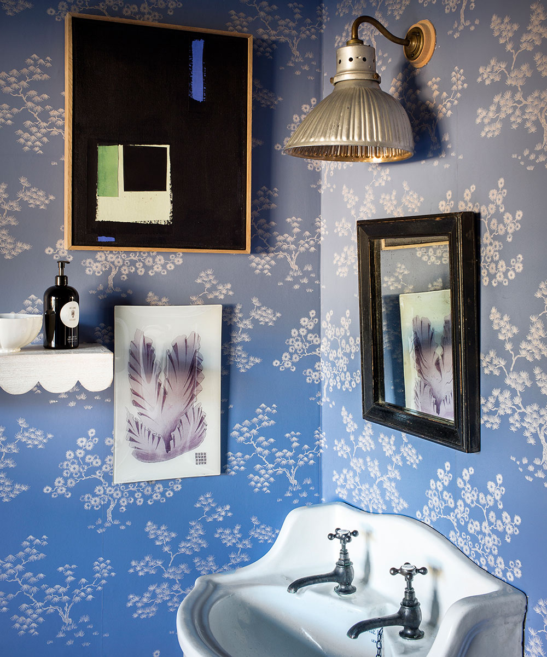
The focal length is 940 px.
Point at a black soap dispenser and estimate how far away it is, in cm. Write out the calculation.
Position in the image: (61, 312)
Endpoints: (60, 348), (62, 260)
Size in pixels = sqrt((62 - 60)^2 + (348 - 260)^2) = 88 px
Physical size ≈ 19.2 cm
Distance from the camera = focal length * physical size / size in pixels = 940 * 19.2 / 88 = 205.1 cm
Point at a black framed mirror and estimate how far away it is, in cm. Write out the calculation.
Position in the image: (420, 326)
Endpoints: (412, 218), (430, 439)
Size in pixels = sqrt((430 - 412)^2 + (439 - 218)^2) = 222 px
Physical size ≈ 46.4 cm
Distance from the camera = focal length * physical size / size in pixels = 940 * 46.4 / 222 = 196.5 cm
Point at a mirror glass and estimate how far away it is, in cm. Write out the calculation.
Position in the image: (417, 324)
Endpoints: (410, 237), (425, 414)
Size in pixels = sqrt((425 - 410)^2 + (414 - 237)^2) = 178 px
Physical size ≈ 37.3 cm
Distance from the camera = focal length * physical size / size in pixels = 940 * 37.3 / 178 = 197.0 cm
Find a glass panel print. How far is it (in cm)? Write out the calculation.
Position in the image: (166, 392)
Endpoints: (163, 477), (170, 306)
Size in pixels = sqrt((170 - 163)^2 + (477 - 306)^2) = 171 px
Physical size ≈ 40.7 cm
Distance from the camera = focal length * physical size / size in pixels = 940 * 40.7 / 171 = 223.7 cm
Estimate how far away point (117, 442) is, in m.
2.201
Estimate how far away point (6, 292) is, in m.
2.115
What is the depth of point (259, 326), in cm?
232.9
